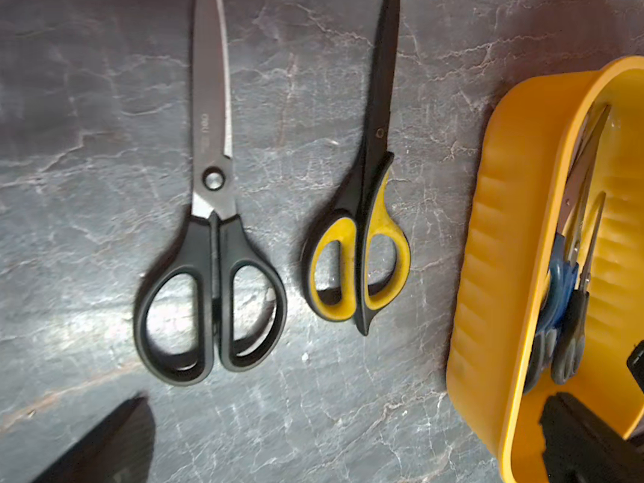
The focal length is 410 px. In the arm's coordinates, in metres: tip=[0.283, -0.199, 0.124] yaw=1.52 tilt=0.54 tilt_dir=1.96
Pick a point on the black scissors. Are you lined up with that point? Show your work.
Black scissors: at (213, 252)
Where the gripper would land: (237, 254)
Gap right in the picture ~ -0.009 m
Gap up in the picture ~ 0.001 m
Picture right, in the arm's axes = (cos(yaw), sin(yaw)) = (cos(1.52), sin(1.52)) = (0.051, 0.999)
Picture up, in the arm's axes = (-sin(yaw), cos(yaw)) = (-0.999, 0.051)
Move = gap right * picture right + gap up * picture up = -0.009 * (0.051, 0.999) + 0.001 * (-0.999, 0.051) = (-0.001, -0.009) m
New position = tip + move = (0.283, -0.199) + (-0.001, -0.009) = (0.282, -0.208) m
Length of the move = sqrt((-0.001)**2 + (-0.009)**2) = 0.009 m
Lined up (within 0.02 m)? 0.009 < 0.02, so yes
